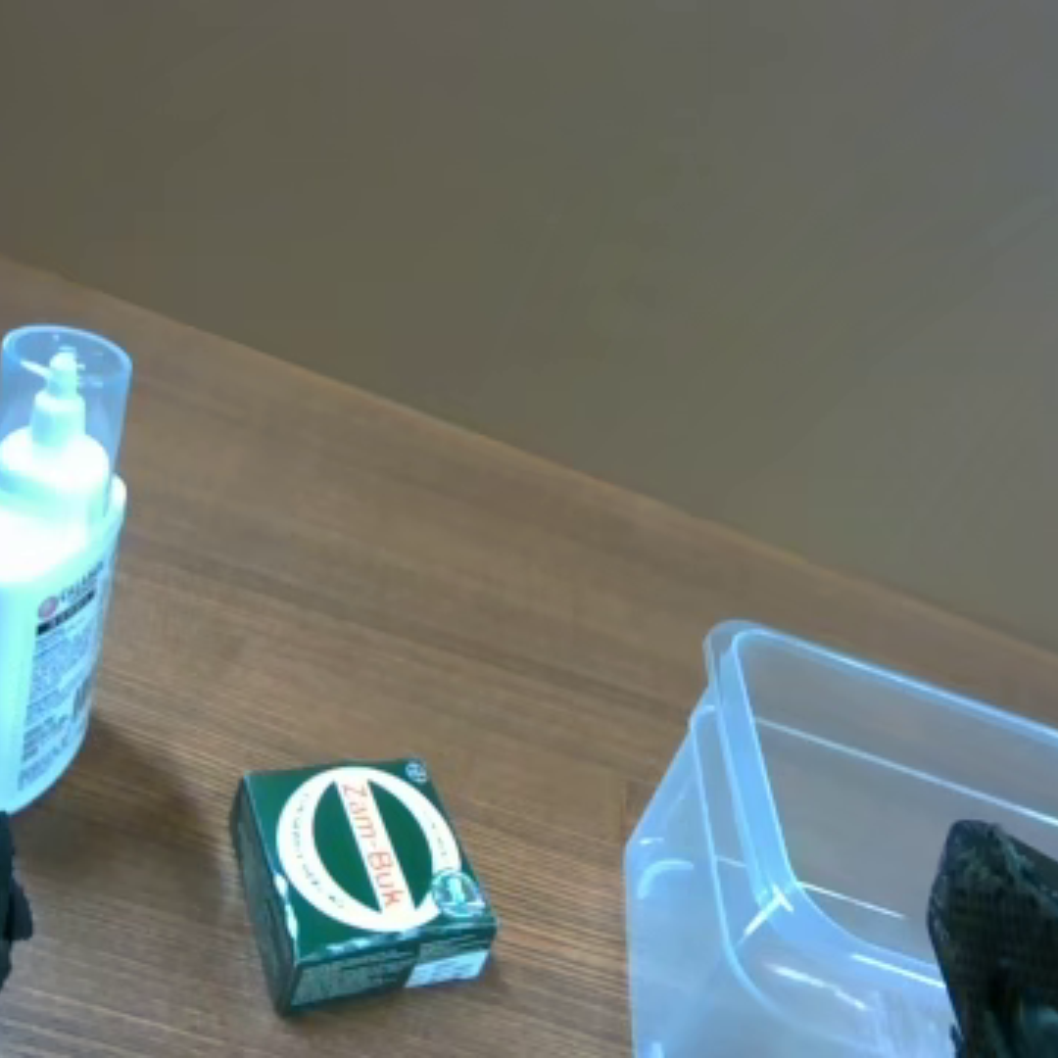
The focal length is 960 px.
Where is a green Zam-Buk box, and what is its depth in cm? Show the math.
Position in the image: (371, 912)
Endpoints: (342, 765), (385, 987)
Apparent span = √((385 − 342)² + (987 − 765)²) = 226 px
Physical span ≈ 6.5 cm
Depth = focal length × physical span ÷ apparent span = 960 × 6.5 ÷ 226 = 27.6 cm
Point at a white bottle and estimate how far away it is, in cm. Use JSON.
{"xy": [39, 530], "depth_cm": 23.0}
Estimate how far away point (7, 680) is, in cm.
24.1
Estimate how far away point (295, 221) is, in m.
0.578
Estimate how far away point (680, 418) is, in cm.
60.9
